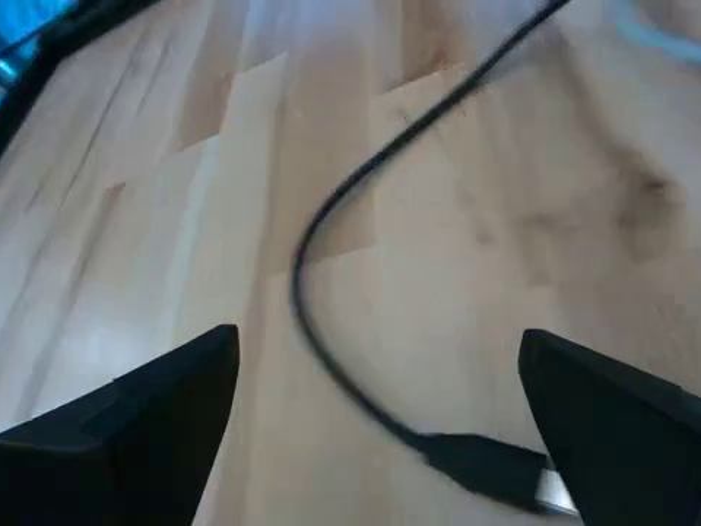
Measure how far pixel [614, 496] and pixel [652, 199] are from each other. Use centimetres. Just about 8.5 centimetres.
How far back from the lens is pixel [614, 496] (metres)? That's 0.077 metres.
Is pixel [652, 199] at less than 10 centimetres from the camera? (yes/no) No.
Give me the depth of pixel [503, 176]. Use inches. Looks like 6.1 inches.
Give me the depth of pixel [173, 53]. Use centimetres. That's 36.6 centimetres.
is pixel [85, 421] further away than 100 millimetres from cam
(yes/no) No.
